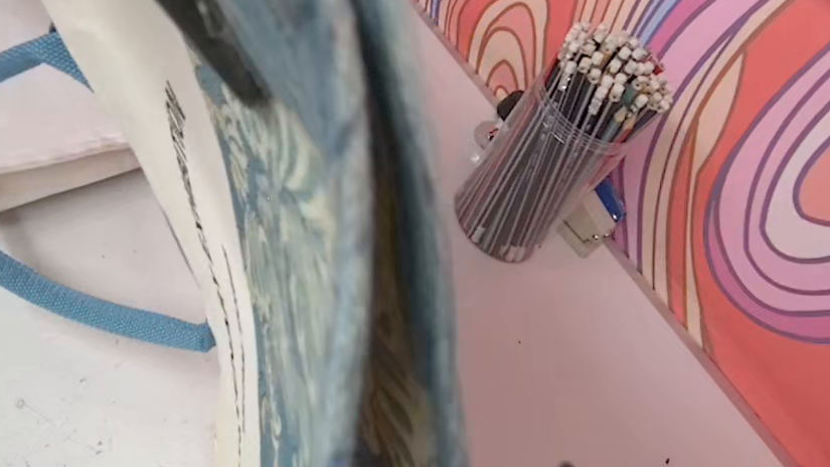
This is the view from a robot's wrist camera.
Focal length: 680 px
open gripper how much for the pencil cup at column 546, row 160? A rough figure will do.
8 cm
